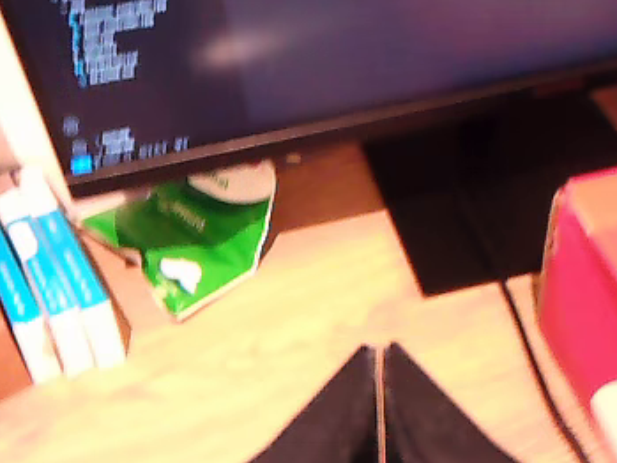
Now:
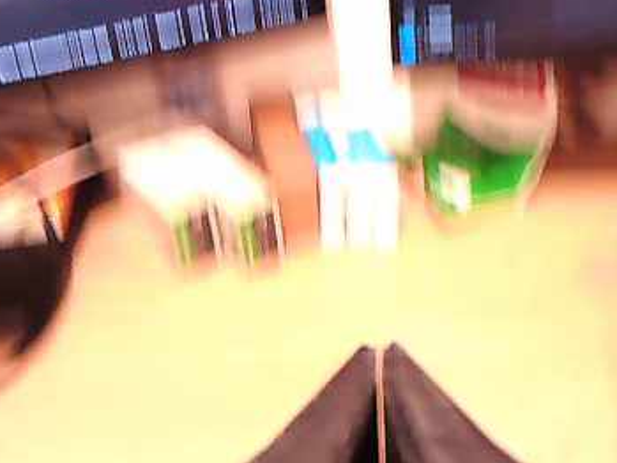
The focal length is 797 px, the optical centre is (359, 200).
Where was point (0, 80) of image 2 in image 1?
out of view
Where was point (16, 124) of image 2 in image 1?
out of view
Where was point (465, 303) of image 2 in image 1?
[215, 440]
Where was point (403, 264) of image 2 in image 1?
[138, 398]
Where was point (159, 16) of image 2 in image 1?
out of view
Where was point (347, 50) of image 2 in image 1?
[13, 130]
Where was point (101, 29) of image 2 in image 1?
out of view
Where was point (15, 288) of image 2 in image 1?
out of view
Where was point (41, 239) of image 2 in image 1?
out of view
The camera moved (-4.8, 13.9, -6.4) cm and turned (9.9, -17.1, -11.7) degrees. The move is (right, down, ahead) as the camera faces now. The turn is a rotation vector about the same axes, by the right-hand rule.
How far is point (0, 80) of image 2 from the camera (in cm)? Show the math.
In image 1: out of view, so can't triangulate
Depth ≈ 49.4 cm
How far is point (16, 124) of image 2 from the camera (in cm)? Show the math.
In image 1: out of view, so can't triangulate
Depth ≈ 61.0 cm
